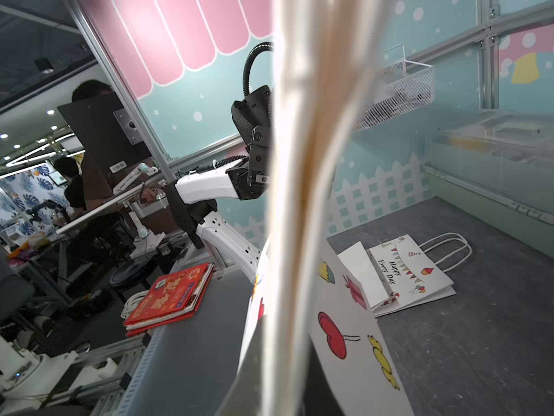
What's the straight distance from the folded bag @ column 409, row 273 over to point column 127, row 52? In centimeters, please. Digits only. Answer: 93.6
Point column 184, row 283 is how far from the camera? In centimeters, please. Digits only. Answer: 88.1
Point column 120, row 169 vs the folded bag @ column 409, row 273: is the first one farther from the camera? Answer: yes
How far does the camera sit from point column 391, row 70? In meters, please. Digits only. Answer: 0.651
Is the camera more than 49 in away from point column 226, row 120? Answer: no
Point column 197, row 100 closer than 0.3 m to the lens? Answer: no
